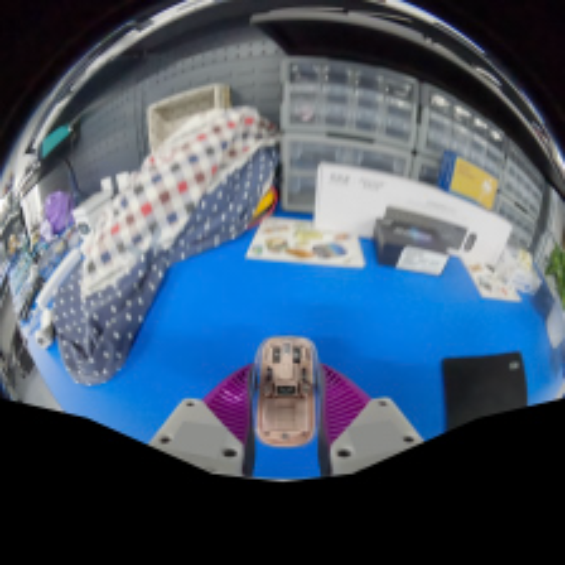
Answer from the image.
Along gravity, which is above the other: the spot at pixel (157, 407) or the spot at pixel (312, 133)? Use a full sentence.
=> Of the spot at pixel (157, 407) and the spot at pixel (312, 133), the spot at pixel (312, 133) is higher.
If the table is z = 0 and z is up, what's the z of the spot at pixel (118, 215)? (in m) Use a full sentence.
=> Measured up from the table, the spot at pixel (118, 215) is at 0.126 m.
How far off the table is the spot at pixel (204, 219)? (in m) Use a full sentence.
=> Relative to the table, the height of the spot at pixel (204, 219) is 0.067 m.
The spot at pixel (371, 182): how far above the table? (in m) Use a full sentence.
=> Measured up from the table, the spot at pixel (371, 182) is at 0.128 m.
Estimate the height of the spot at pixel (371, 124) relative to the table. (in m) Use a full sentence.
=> The spot at pixel (371, 124) is 0.244 m above the table.
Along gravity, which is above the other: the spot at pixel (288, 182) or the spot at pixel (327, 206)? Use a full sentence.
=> The one that's higher is the spot at pixel (288, 182).
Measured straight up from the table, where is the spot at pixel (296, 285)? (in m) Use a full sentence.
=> Measured up from the table, the spot at pixel (296, 285) is at 0.000 m.
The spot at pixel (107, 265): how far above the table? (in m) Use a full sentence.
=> The spot at pixel (107, 265) is 0.061 m above the table.
